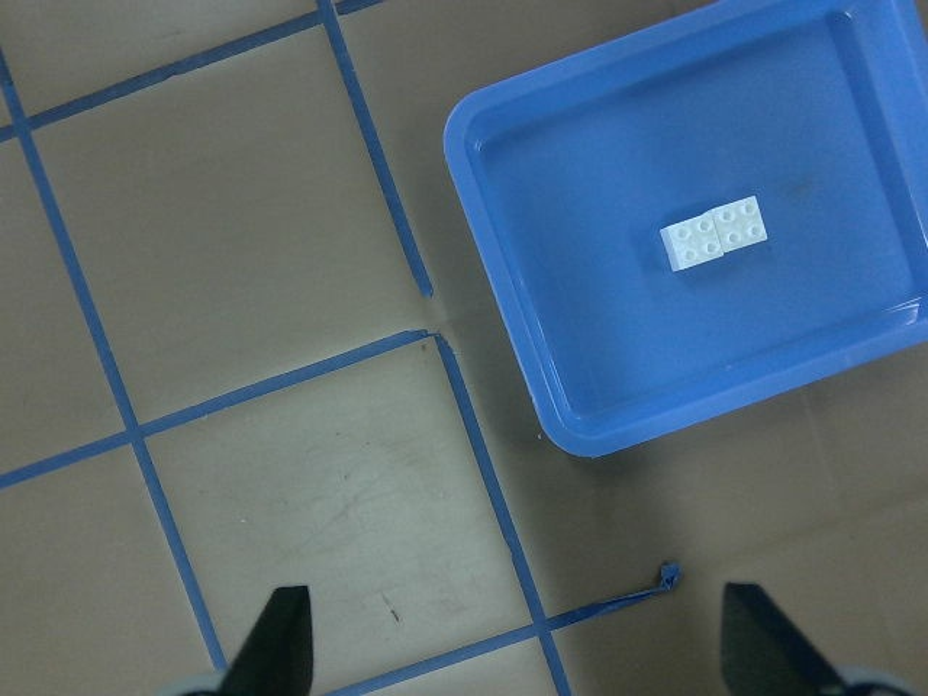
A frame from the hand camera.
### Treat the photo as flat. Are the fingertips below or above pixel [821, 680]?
In the photo, the fingertips are above pixel [821, 680].

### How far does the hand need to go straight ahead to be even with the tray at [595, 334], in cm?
I'd say 34.2 centimeters.

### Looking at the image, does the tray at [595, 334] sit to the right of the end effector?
yes

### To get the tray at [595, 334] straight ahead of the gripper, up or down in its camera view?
Move the hand up.

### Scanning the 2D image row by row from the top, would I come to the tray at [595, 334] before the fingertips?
Yes.

